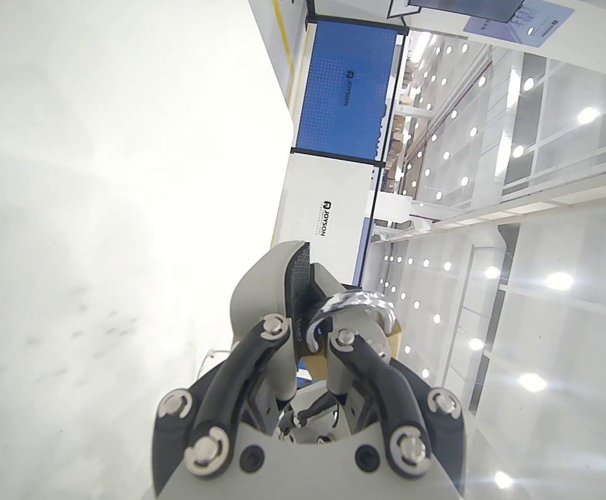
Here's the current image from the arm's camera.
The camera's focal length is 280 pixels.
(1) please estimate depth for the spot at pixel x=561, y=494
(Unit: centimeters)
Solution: ~335.6 centimeters
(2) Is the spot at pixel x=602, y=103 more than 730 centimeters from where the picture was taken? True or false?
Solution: false
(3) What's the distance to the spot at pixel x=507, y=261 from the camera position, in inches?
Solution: ~206.9 inches
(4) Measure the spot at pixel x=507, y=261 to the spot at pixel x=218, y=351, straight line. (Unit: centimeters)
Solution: ~643.2 centimeters
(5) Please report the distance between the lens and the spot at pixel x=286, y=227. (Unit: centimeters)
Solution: ~329.4 centimeters
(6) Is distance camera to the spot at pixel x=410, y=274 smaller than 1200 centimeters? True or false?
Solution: true
